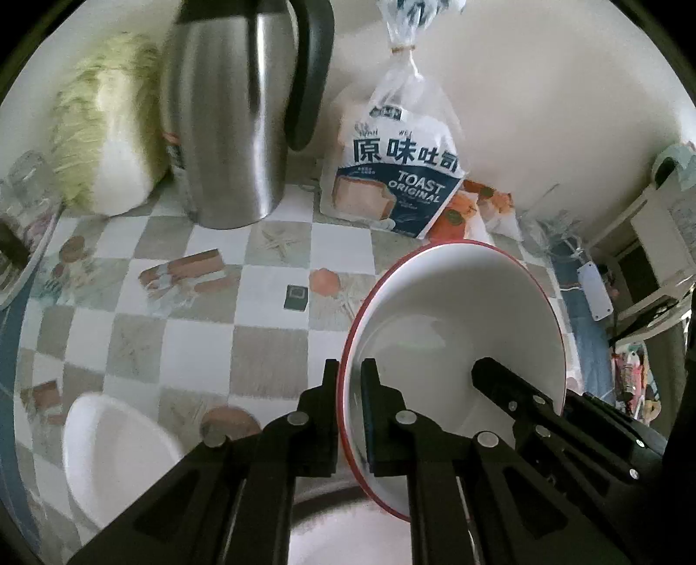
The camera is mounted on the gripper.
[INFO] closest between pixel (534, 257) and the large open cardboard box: no large open cardboard box visible
[INFO] pixel (170, 109) distance from pixel (198, 396): 23.9 centimetres
[INFO] checkered worktop position in the image: (196, 322)
[INFO] red-rimmed bowl (x, y): (457, 330)
